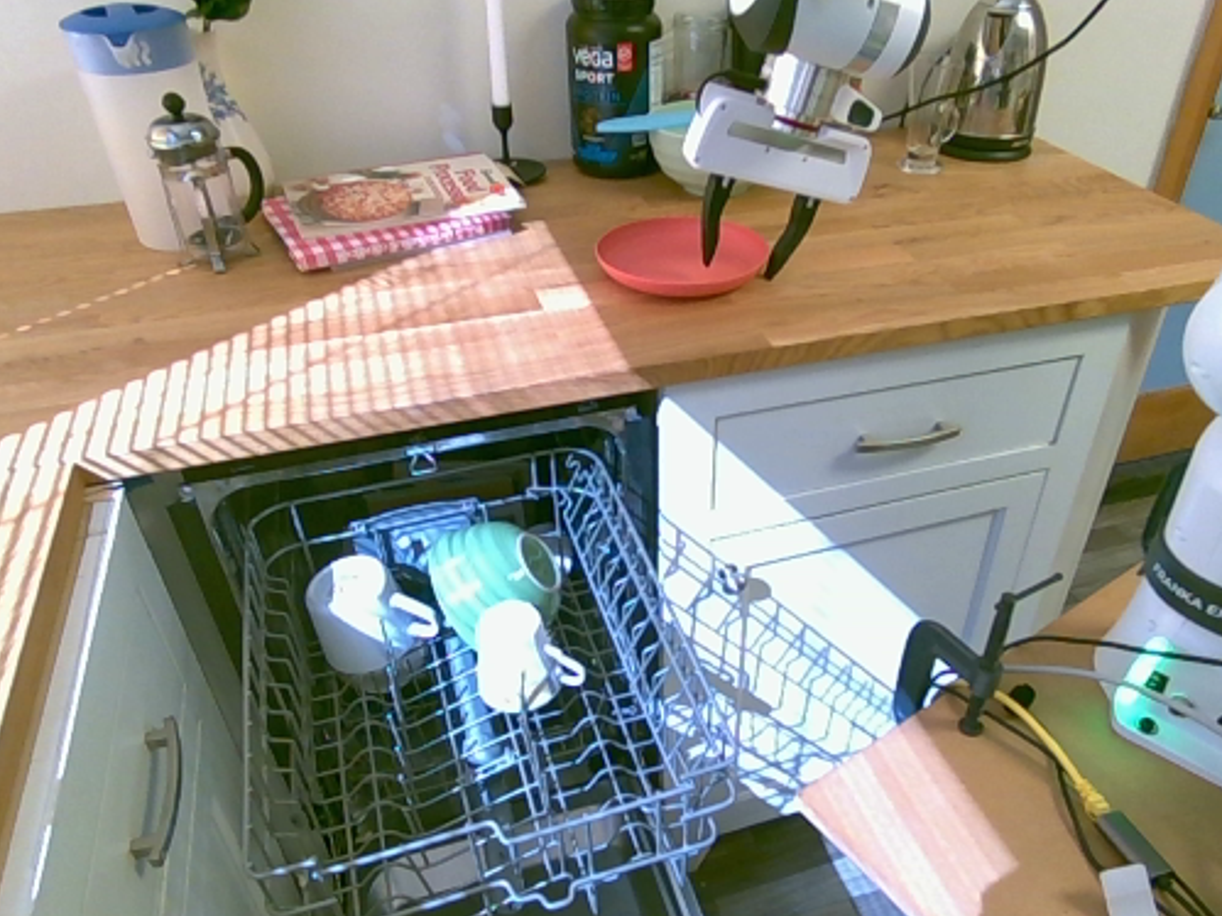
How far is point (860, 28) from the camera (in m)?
0.81
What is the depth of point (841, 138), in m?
0.97
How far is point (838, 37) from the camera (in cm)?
80.9
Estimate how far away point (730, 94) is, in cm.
92.5
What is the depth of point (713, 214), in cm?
99.5
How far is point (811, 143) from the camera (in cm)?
97.6
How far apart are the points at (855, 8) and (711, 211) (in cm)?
25.4
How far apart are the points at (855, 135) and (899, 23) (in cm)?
16.5
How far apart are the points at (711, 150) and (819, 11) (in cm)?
18.7
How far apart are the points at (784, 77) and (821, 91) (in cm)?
3.8
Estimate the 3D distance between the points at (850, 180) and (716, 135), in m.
0.16
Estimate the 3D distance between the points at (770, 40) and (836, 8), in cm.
5.9
